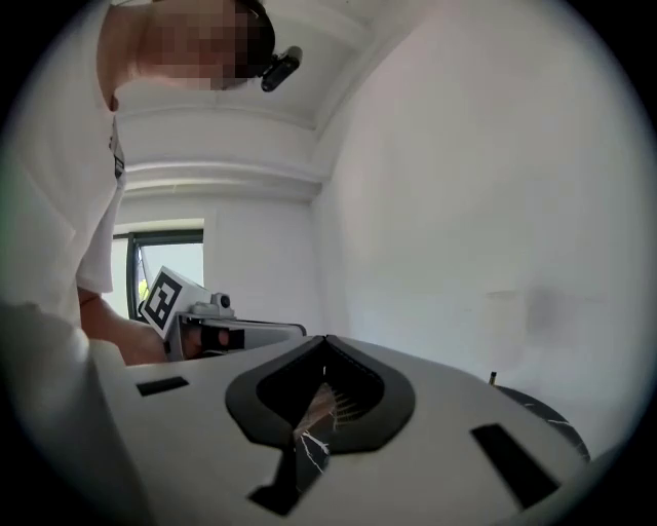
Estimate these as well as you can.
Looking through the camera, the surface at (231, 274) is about 1212 mm away.
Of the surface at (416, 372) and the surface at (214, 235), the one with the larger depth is the surface at (214, 235).
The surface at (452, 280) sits 504 mm from the camera.
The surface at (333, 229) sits 1256 mm from the camera.
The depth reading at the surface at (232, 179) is 1042 mm.
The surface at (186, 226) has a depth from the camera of 1178 mm.
